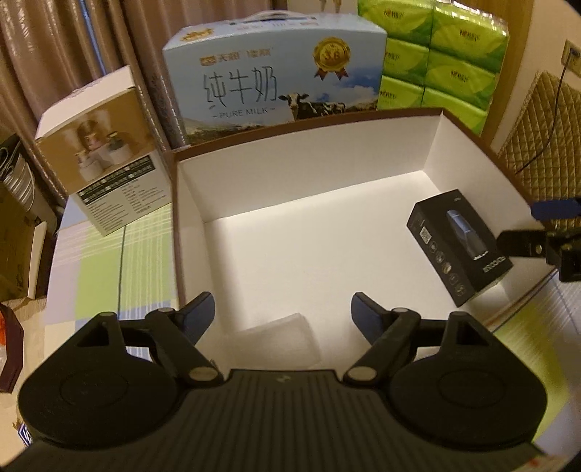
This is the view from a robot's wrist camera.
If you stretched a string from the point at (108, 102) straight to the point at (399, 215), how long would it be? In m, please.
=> Around 0.378 metres.
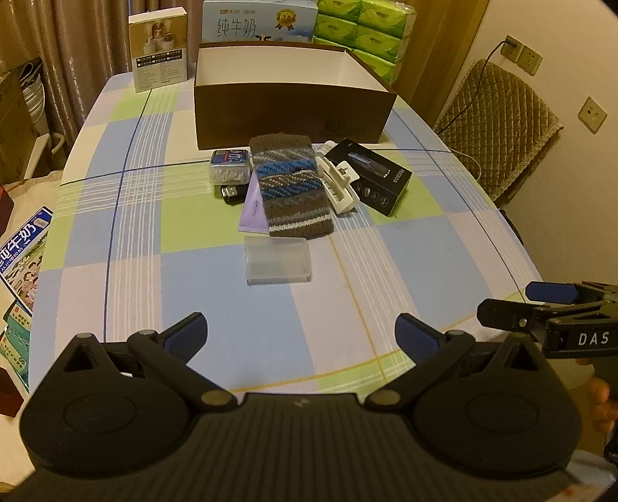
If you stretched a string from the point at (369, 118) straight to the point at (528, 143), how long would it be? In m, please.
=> Around 0.651 metres.
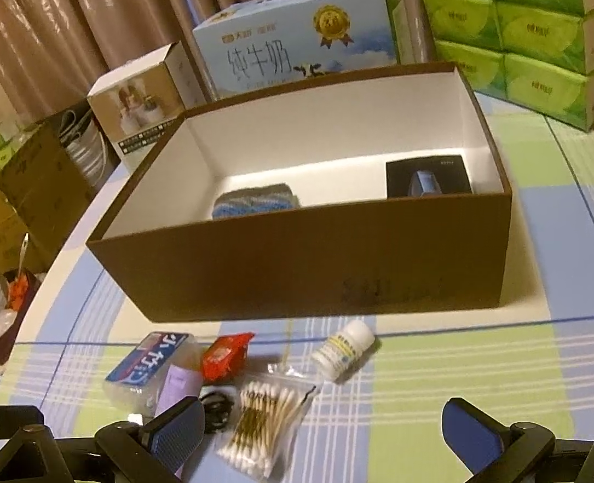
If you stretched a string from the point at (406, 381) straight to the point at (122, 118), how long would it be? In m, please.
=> Around 0.531 metres.
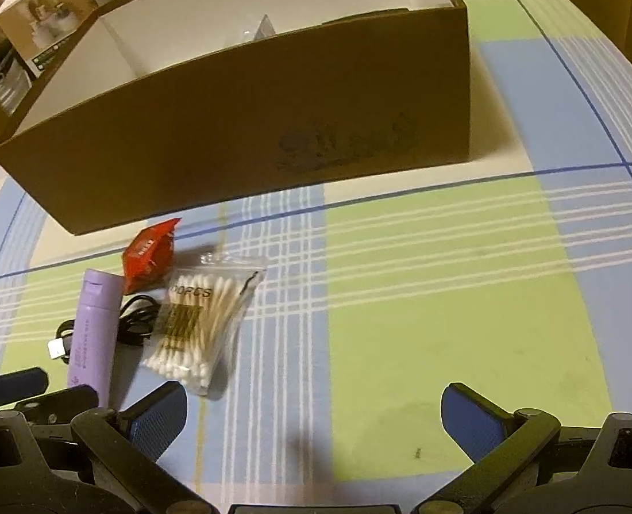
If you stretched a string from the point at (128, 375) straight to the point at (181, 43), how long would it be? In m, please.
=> Around 0.378 metres.
